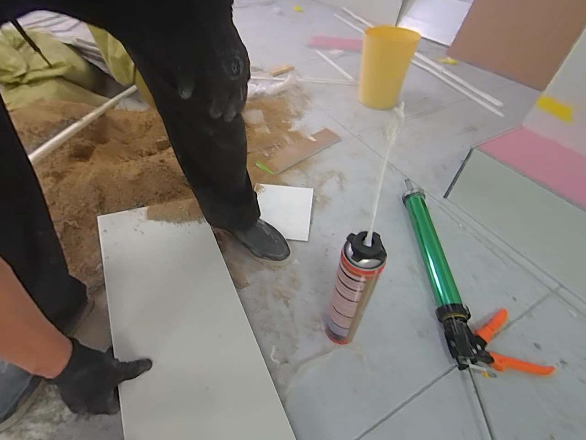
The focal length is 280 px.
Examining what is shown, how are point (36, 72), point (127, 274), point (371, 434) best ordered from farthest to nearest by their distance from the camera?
point (36, 72), point (127, 274), point (371, 434)

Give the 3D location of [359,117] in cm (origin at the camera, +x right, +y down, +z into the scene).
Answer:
(27.0, -41.7, 113.7)

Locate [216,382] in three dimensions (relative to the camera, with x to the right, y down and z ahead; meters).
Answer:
(-0.127, 0.271, 0.468)

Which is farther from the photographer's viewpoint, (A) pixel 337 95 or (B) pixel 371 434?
(A) pixel 337 95

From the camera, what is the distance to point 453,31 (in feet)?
4.93

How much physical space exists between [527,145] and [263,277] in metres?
0.79

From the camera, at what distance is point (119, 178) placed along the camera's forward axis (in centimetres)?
77.2

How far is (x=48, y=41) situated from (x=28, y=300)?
124.5 centimetres

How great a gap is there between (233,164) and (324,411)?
1.630ft

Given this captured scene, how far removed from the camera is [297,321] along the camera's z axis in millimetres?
614

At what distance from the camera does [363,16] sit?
6.653 feet

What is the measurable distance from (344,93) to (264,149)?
512mm

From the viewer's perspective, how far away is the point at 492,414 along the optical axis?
45.6 centimetres

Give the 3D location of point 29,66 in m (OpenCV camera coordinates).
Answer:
(-0.900, -0.524, 0.960)

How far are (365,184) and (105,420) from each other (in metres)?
0.84

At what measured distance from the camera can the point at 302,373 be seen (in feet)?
1.76

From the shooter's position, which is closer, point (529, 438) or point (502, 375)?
point (529, 438)

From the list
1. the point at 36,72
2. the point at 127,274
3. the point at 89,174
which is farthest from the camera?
the point at 36,72

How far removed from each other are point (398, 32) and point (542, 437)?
127.0cm

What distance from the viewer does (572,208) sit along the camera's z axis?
1.819 feet

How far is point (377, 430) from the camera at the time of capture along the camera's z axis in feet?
1.57

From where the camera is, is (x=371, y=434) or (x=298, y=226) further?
(x=298, y=226)

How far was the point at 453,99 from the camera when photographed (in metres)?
1.29
